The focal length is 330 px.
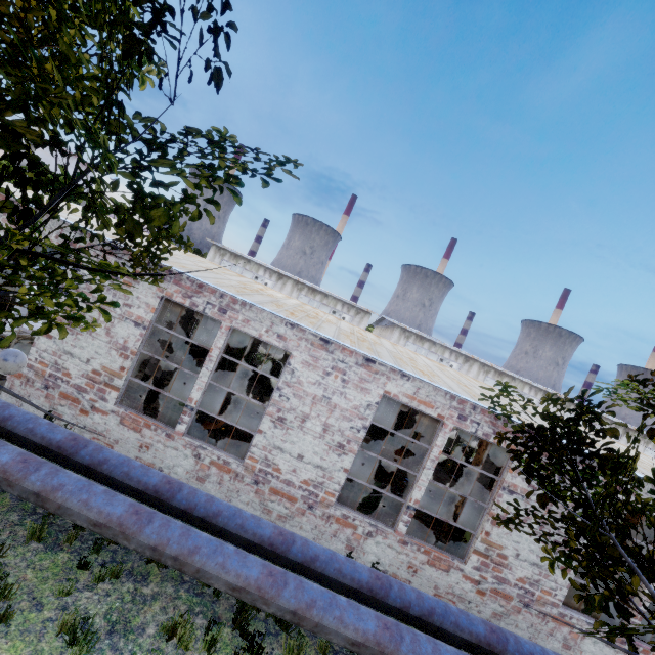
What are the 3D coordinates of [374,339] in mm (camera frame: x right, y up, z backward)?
(1744, -441, -12266)

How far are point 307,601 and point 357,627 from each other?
2.86ft

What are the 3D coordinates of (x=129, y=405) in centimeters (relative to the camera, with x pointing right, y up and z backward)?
(-668, -264, -1105)

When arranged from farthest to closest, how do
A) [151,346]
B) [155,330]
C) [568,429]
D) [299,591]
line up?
1. [155,330]
2. [151,346]
3. [299,591]
4. [568,429]

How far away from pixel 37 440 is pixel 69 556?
2.16 m

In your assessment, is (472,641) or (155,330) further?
(155,330)

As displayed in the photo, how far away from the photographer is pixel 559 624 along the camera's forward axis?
8312 millimetres

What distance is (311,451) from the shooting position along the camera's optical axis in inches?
332

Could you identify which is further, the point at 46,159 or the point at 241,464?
the point at 46,159

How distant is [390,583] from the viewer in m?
6.25

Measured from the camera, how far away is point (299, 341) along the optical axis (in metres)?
8.42

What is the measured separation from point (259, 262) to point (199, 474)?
24.2 m

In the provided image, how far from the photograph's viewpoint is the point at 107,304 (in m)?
4.03

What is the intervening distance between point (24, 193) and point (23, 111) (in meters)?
2.62

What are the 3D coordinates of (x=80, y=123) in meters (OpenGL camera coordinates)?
(-1.64, 1.36, -2.18)

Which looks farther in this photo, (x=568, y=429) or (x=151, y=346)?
(x=151, y=346)

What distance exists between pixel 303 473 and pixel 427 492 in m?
9.32

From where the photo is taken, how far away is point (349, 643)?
16.6ft

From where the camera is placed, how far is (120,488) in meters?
6.17

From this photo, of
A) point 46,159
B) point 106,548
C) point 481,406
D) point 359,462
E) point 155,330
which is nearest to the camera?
point 106,548

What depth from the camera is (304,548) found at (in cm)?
623

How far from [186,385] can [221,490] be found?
786 cm

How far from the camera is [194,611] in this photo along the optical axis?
5504 millimetres
